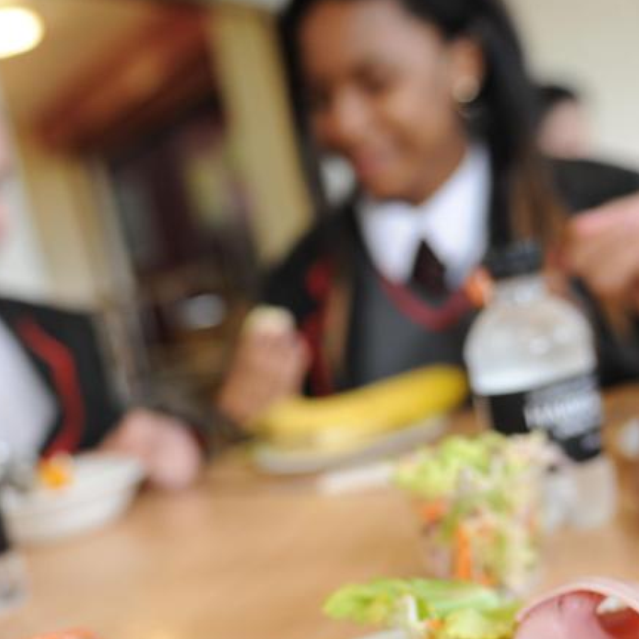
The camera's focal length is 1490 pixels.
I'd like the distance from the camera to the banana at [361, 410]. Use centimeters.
112.8

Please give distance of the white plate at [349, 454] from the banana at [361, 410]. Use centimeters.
6.2

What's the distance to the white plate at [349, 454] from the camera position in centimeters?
107.8

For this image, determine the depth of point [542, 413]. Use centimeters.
74.6

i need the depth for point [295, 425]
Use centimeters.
112.3

